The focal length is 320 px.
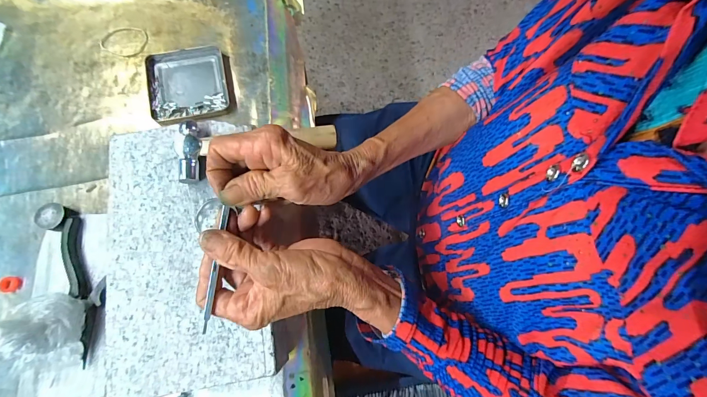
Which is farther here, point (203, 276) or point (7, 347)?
point (7, 347)

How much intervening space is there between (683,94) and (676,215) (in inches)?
2.34

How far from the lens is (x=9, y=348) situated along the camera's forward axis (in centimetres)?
28.6

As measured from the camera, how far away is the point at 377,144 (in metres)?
0.28

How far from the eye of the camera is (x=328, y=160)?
9.61 inches

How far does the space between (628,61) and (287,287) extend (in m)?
0.23

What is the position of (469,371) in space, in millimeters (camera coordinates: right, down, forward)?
(87, 130, 243)

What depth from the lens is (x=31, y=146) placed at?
403 mm

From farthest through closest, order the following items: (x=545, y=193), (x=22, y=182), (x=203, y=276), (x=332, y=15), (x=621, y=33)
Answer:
1. (x=332, y=15)
2. (x=22, y=182)
3. (x=203, y=276)
4. (x=545, y=193)
5. (x=621, y=33)

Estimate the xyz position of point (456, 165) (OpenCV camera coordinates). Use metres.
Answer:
(0.101, -0.032, 0.315)

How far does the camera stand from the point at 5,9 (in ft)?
1.49

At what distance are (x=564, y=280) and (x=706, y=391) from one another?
0.07m

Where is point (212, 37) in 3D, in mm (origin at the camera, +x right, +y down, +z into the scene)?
(-197, -225, 451)

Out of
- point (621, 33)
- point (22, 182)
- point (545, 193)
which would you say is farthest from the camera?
point (22, 182)

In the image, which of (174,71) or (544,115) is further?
(174,71)

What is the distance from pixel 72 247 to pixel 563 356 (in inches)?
19.42

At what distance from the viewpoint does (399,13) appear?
113.1 centimetres

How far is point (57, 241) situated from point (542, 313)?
496 millimetres

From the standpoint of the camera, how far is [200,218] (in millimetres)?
287

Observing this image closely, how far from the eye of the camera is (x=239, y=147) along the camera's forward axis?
22.8cm

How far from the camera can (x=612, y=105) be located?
0.17 metres

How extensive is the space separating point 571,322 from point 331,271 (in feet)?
0.53

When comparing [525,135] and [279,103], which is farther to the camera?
[279,103]
